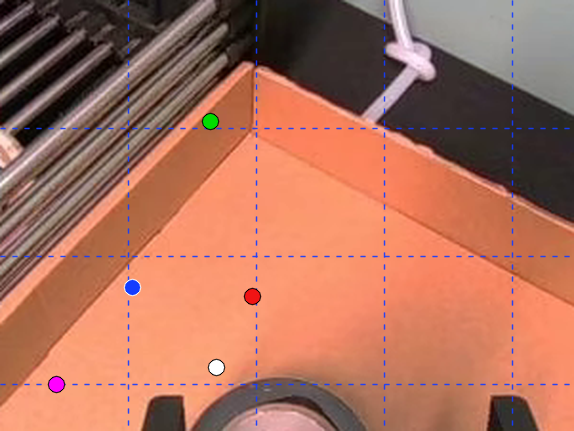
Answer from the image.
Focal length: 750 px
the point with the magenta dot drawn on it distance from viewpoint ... 10.2 inches.
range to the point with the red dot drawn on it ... 11.2 inches.
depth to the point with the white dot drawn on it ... 10.5 inches.
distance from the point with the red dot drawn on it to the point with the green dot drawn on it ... 2.7 inches.
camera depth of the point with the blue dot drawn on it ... 11.1 inches.
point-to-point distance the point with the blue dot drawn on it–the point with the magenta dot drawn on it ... 1.7 inches.
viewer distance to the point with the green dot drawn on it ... 11.4 inches.
